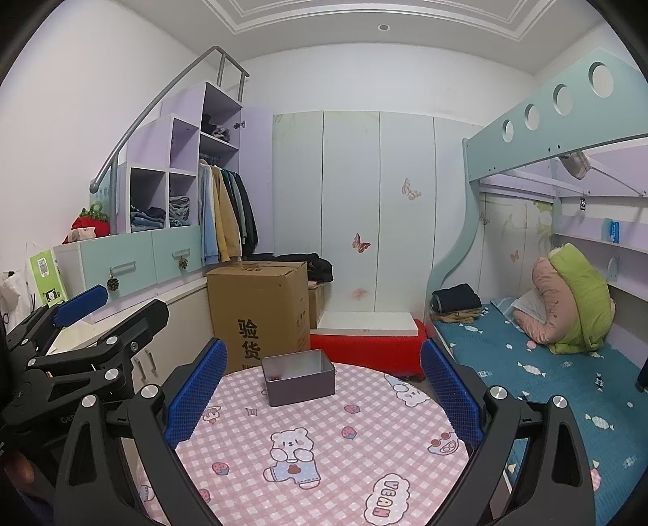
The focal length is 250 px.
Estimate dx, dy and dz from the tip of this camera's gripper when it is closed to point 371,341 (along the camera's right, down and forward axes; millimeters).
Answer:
(276, 391, 1335)

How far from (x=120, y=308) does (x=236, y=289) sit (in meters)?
0.554

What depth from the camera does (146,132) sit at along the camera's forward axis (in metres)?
0.926

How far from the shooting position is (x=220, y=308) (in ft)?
3.824

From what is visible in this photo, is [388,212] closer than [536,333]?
No

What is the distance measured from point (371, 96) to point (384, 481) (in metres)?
2.035

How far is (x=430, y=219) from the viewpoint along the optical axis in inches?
63.44

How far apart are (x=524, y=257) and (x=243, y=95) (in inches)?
103.05

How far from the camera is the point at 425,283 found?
1.705 m

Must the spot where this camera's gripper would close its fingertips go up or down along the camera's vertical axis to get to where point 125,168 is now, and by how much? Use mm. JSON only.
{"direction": "up", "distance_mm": 456}

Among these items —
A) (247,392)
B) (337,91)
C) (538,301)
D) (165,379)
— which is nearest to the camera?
(247,392)

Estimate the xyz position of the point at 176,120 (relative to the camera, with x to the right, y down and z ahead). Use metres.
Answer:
(-0.766, -0.778, 0.946)

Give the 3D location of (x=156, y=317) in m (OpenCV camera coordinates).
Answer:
(-0.101, 0.028, 0.123)

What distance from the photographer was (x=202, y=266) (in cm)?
127.2

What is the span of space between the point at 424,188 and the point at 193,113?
1581 mm

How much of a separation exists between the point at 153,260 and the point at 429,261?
1674 mm

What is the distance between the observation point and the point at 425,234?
163.9 centimetres

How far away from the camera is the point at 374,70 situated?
1.443m

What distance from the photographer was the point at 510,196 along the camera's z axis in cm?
144.7

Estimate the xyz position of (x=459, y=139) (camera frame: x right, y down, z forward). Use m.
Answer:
(0.977, -0.963, 1.452)

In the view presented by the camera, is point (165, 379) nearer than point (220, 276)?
Yes

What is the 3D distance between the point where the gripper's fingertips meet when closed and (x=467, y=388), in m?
0.076

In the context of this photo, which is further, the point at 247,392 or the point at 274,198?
the point at 274,198

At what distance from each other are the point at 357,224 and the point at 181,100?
1.484m

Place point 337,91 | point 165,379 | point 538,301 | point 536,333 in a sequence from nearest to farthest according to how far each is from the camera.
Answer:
point 165,379, point 536,333, point 538,301, point 337,91

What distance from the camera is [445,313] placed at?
4.754 feet

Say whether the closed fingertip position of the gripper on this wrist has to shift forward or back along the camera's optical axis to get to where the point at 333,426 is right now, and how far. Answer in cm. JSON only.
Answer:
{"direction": "forward", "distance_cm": 27.1}
